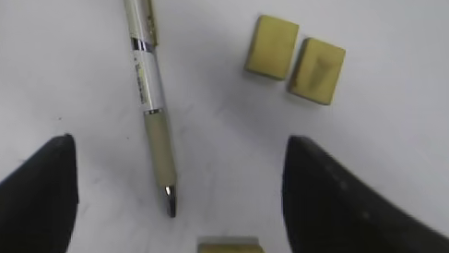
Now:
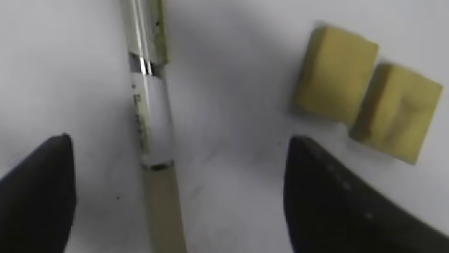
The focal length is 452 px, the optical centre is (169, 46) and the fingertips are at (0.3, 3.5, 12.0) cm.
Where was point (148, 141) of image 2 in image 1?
[146, 95]
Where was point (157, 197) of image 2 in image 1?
[153, 131]
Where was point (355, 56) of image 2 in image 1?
[283, 34]
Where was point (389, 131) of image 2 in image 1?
[310, 83]
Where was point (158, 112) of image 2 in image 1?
[152, 75]
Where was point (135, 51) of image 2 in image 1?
[134, 36]
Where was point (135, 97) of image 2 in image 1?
[136, 66]
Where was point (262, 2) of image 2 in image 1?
[220, 0]
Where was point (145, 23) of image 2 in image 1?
[141, 18]
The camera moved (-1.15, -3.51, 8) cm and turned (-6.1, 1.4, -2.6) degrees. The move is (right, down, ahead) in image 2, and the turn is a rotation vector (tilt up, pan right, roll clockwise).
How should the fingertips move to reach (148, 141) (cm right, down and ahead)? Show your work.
Match in image 1: (146, 95)
Lens distortion: small
Corrected for the turn = (146, 95) rotated by (6.1, -1.4, 2.6) degrees = (134, 45)
Parallax in y = 45 − 141 = -96 px
Pixels from centre = 45 − 46 = -1 px
Depth = (focal length × move down − pixels from centre × move ahead) ÷ parallax = (452 × (-3.51) − (-1) × 8) ÷ (-96) = (-1586.52 − (-8)) ÷ (-96) = -1578.52 ÷ (-96) = 16.4 cm
Right of the camera = (x − centre x) × depth ÷ focal length = (148 − 169) × 16.4 ÷ 452 = -0.8 cm
Down from the camera = (y − centre y) × depth ÷ focal length = (141 − 46) × 16.4 ÷ 452 = 3.4 cm
Offset = (right, down, depth) − fingertips = (-0.8, 3.4, 16.4) − (0.3, 3.5, 12.0) = (-1.1, -0.1, 4.4) cm
Would the fingertips close on that exact spot? no
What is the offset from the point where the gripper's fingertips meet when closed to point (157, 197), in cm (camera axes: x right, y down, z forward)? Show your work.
Match in image 1: (153, 131)
Lens distortion: small
Corrected for the turn = (153, 131) rotated by (6.1, -1.4, 2.6) degrees = (140, 81)
Parallax in y = 81 − 197 = -116 px
Pixels from centre = 81 − 46 = 35 px
Depth = (focal length × move down − pixels from centre × move ahead) ÷ parallax = (452 × (-3.51) − 35 × 8) ÷ (-116) = (-1586.52 − 280) ÷ (-116) = -1866.52 ÷ (-116) = 16.1 cm
Right of the camera = (x − centre x) × depth ÷ focal length = (157 − 169) × 16.1 ÷ 452 = -0.4 cm
Down from the camera = (y − centre y) × depth ÷ focal length = (197 − 46) × 16.1 ÷ 452 = 5.4 cm
Offset = (right, down, depth) − fingertips = (-0.4, 5.4, 16.1) − (0.3, 3.5, 12.0) = (-0.7, 1.9, 4.1) cm
Would the fingertips close on that exact spot? no
